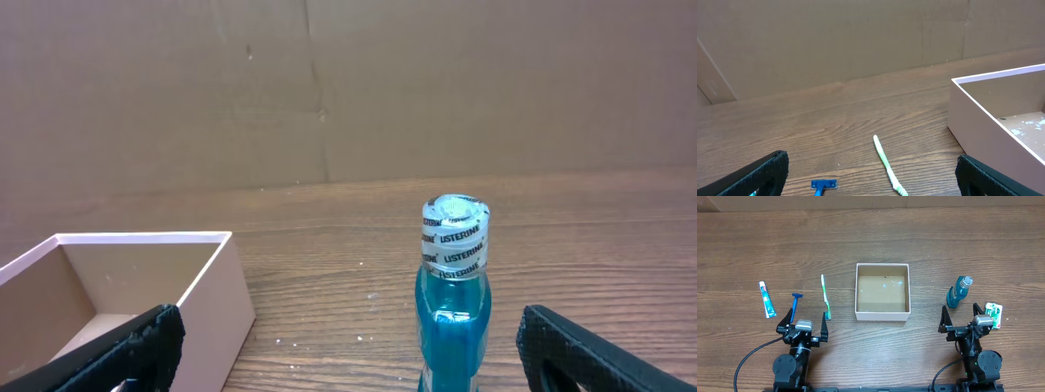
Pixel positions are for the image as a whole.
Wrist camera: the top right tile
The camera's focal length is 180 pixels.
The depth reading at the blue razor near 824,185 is 0.26 metres.
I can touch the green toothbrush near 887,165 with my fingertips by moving 0.03 metres to the right, 0.15 metres down and 0.14 metres forward.
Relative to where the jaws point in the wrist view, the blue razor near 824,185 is 0.16 metres down.
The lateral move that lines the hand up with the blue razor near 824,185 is 0.07 metres to the left.
